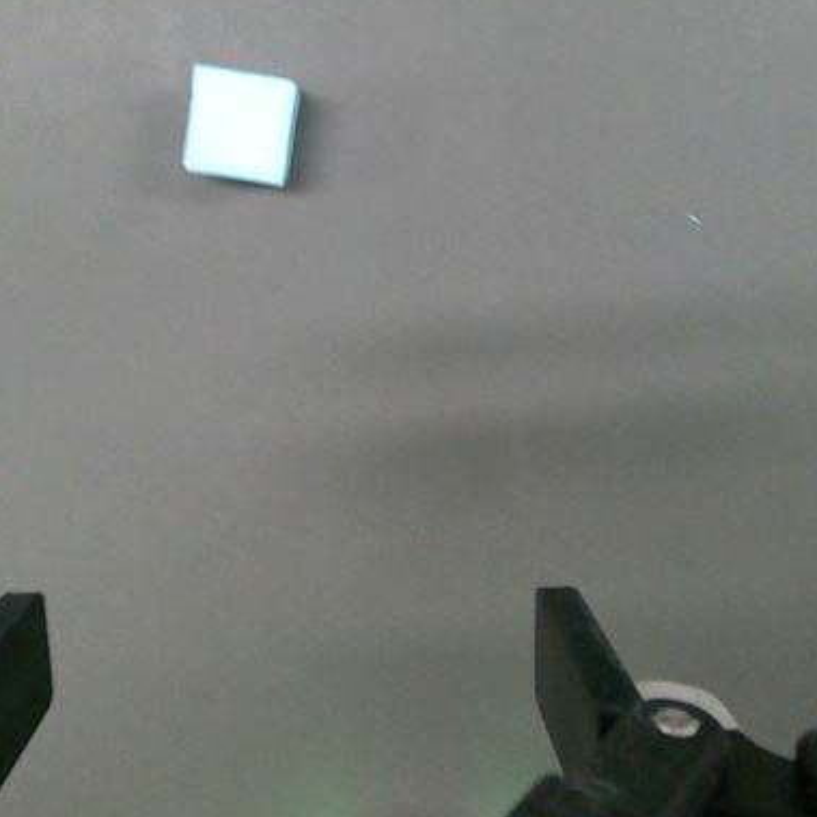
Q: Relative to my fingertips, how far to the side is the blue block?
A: left by 0.050 meters
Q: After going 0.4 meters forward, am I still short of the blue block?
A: no
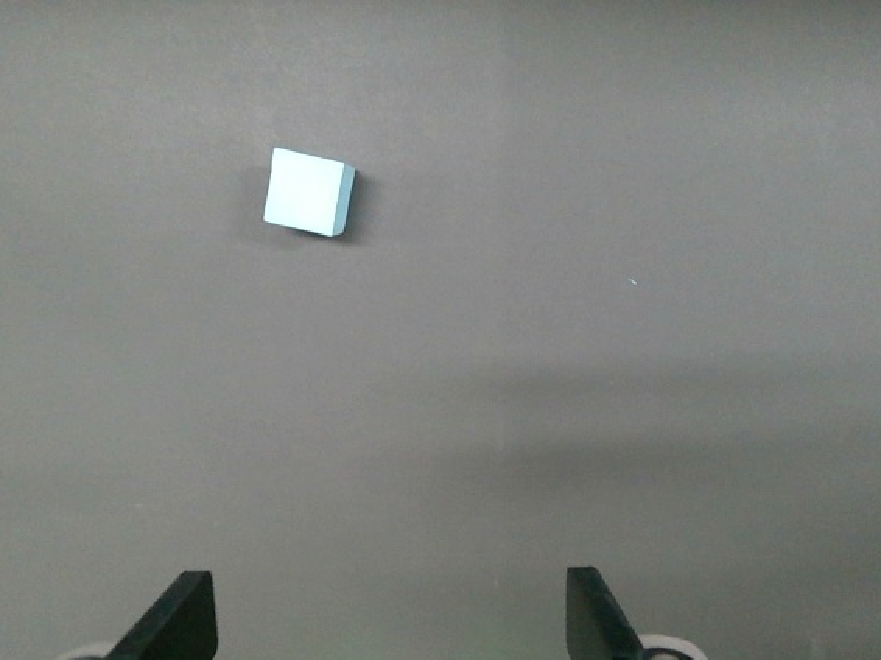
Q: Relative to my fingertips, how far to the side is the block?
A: left by 0.087 meters
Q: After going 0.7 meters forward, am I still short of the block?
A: no
